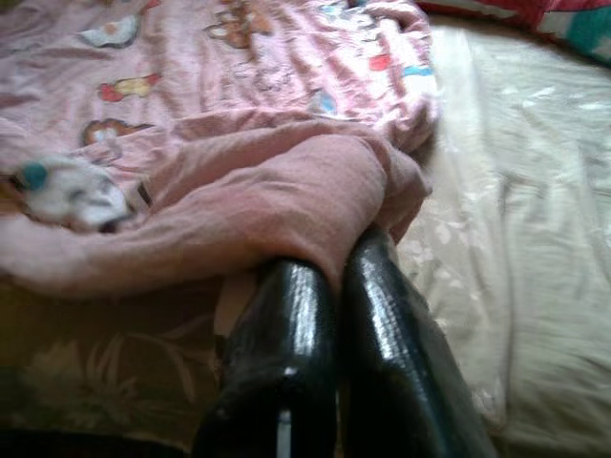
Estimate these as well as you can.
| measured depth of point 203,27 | 89 cm. |
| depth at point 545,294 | 46 cm. |
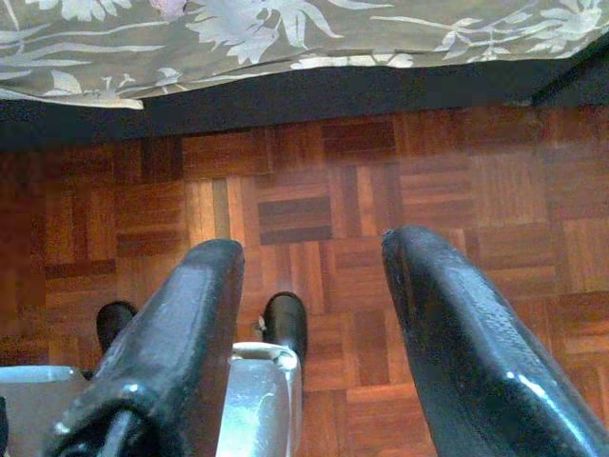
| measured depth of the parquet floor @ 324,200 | 69 cm. |
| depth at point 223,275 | 8 cm. |
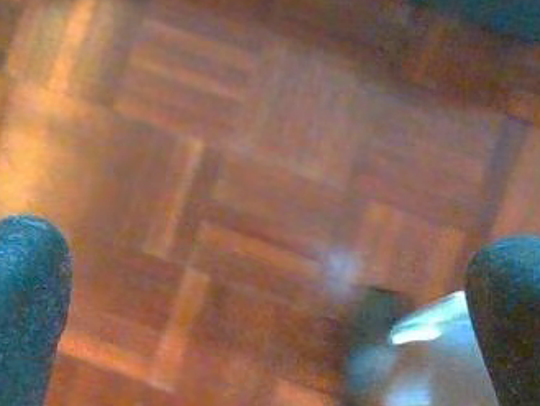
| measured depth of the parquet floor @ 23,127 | 68 cm. |
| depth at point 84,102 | 68 cm. |
